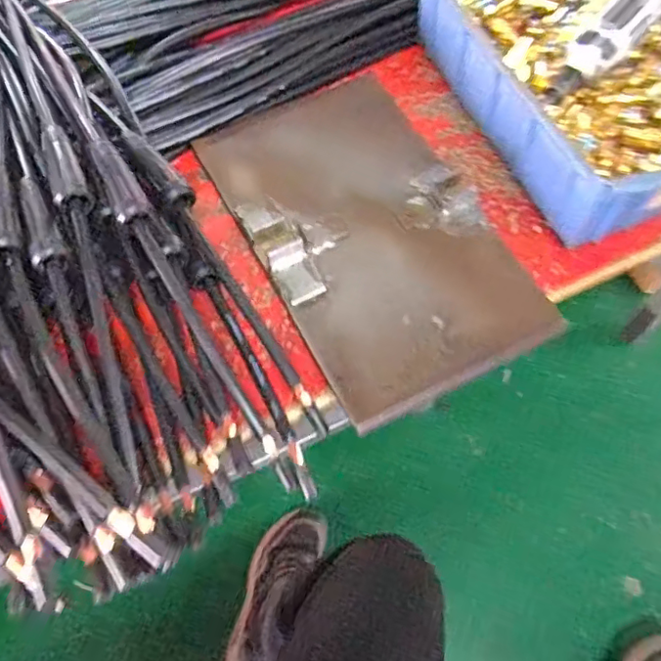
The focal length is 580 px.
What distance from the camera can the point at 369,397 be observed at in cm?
38.9

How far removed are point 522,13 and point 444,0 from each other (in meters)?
0.083

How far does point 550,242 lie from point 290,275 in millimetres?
212

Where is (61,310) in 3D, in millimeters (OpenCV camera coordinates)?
(-181, -13, 386)

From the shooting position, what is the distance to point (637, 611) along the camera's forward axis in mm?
992

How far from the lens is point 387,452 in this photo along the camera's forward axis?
46.00 inches

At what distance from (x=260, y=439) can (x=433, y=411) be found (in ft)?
2.757

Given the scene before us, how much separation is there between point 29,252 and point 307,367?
0.669 feet

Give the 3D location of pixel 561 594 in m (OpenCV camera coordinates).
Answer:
(0.401, 0.459, 0.998)

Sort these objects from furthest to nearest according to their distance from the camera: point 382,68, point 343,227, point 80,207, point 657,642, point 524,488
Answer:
1. point 524,488
2. point 657,642
3. point 382,68
4. point 343,227
5. point 80,207

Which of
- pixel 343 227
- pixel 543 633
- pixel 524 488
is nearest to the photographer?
pixel 343 227

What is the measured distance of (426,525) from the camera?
111.7 cm

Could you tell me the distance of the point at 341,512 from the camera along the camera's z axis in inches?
44.81

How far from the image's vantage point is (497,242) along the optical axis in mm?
439

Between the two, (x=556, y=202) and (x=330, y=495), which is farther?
(x=330, y=495)

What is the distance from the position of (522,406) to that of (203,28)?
91.5 cm

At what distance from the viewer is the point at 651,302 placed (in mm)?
1114

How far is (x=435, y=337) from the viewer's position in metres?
0.409

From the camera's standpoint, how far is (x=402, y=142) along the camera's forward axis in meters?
0.488

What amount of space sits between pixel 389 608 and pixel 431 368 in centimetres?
31.5

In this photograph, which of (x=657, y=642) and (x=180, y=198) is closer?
(x=180, y=198)

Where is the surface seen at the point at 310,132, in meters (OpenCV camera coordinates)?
(-0.018, -0.173, 0.504)

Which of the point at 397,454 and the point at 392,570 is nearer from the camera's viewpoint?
the point at 392,570
